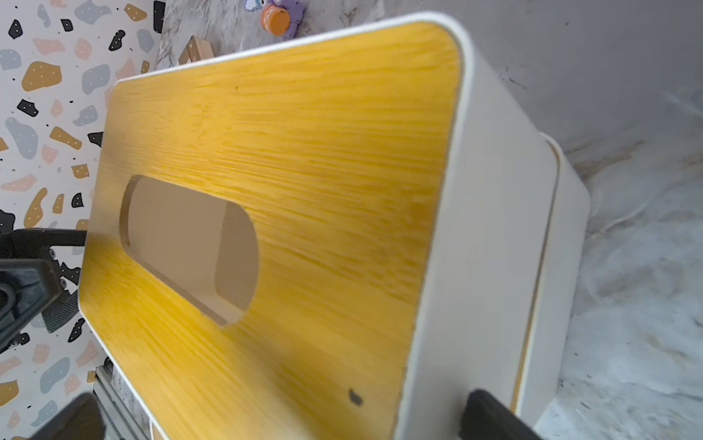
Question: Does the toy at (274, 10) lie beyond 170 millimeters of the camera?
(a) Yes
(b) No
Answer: (a)

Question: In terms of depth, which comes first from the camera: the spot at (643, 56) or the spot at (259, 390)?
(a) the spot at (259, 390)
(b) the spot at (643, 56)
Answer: (a)

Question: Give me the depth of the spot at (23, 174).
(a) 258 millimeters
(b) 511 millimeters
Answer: (b)

